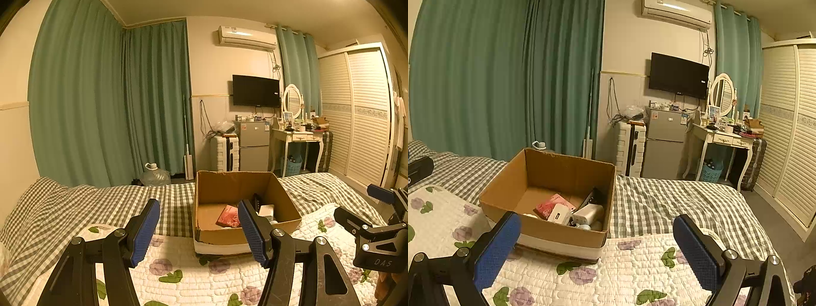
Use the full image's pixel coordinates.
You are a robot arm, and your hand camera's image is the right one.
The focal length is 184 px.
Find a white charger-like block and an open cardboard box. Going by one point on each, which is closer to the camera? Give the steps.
White charger-like block: at (559, 213), depth ≈ 32.1 cm
Open cardboard box: at (551, 233), depth ≈ 25.4 cm
Depths: 25.4 < 32.1
Closer to the camera: open cardboard box
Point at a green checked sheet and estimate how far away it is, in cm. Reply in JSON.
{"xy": [672, 199], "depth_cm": 46.3}
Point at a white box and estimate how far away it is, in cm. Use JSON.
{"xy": [588, 212], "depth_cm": 33.4}
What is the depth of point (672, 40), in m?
1.671
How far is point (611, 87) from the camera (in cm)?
197.0
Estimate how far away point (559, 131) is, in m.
2.229
